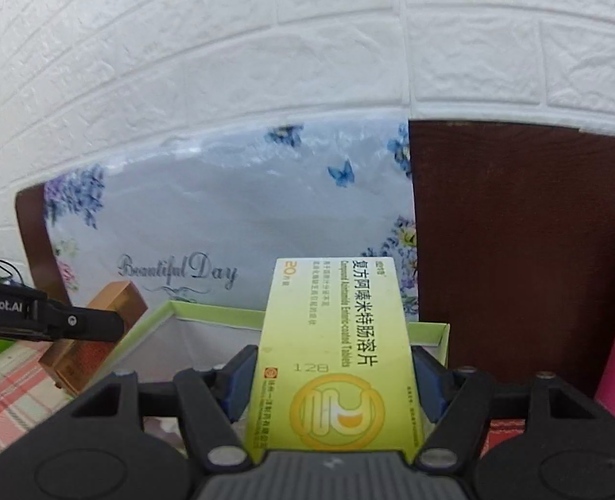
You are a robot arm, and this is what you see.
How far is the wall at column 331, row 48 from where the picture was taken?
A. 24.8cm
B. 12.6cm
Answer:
A
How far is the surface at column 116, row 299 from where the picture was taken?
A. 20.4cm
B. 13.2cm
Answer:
A
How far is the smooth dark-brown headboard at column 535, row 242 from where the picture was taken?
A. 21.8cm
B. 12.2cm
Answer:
A
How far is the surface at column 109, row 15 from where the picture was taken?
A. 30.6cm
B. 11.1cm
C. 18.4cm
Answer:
A
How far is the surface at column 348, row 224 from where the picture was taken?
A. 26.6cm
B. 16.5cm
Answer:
A
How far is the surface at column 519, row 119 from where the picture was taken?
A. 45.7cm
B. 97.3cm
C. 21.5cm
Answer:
C
